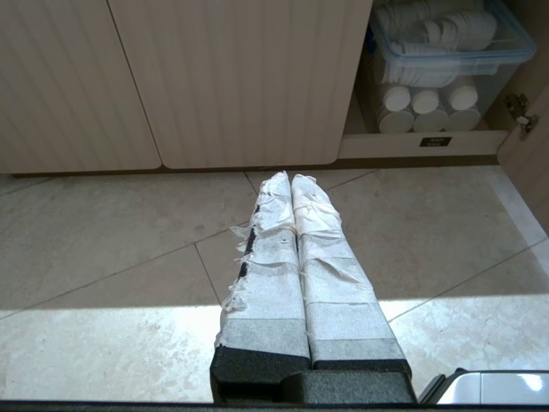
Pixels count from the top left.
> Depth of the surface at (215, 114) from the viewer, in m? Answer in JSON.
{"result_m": 0.78}
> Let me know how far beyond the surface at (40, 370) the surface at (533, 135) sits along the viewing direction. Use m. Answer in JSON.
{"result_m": 0.15}
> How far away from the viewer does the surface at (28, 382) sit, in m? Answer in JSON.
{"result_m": 0.67}
